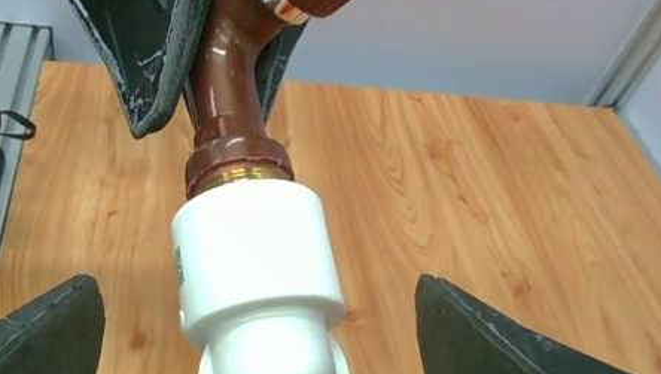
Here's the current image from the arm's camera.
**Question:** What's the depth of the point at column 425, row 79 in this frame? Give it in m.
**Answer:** 0.846 metres

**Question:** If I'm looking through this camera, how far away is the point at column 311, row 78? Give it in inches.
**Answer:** 32.1 inches

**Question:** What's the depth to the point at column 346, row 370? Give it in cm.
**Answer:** 13.5 centimetres

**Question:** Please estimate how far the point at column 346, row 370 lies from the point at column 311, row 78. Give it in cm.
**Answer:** 70.4 centimetres

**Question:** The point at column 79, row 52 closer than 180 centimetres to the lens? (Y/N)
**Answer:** Y

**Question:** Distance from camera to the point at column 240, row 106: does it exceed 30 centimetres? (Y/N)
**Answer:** N

